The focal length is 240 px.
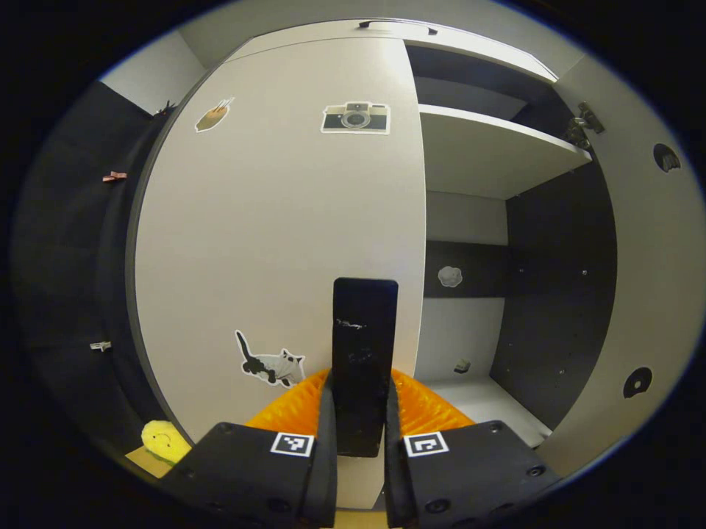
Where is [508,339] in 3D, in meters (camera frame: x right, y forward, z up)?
(0.313, 0.377, -0.172)

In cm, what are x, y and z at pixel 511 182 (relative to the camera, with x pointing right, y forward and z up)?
(27.0, 31.5, 16.1)

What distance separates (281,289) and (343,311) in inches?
2.25

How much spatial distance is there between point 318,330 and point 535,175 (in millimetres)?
391

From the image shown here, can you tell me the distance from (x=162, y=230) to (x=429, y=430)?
24.0 centimetres

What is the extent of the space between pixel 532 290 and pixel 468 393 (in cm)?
25.9

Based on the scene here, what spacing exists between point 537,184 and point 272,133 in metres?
0.41

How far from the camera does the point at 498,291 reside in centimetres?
41.9

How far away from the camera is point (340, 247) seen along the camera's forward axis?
0.475 ft

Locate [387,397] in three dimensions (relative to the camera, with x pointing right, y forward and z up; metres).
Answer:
(0.017, 0.100, -0.076)

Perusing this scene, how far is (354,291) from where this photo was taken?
4.34 inches

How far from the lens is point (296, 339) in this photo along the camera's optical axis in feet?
0.48

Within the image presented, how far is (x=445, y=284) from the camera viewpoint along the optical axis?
0.43 metres

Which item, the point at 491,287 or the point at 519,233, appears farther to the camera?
the point at 491,287

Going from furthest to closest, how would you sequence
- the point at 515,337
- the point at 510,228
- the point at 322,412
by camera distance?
the point at 510,228, the point at 515,337, the point at 322,412

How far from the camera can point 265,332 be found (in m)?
0.15

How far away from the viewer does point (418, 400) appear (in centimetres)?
9.2

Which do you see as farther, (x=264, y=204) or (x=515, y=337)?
(x=515, y=337)

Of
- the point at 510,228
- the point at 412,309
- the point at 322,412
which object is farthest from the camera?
the point at 510,228

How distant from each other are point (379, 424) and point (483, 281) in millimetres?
409

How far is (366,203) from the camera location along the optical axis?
14.4cm

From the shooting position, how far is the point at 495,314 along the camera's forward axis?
421mm

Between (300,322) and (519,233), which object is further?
(519,233)
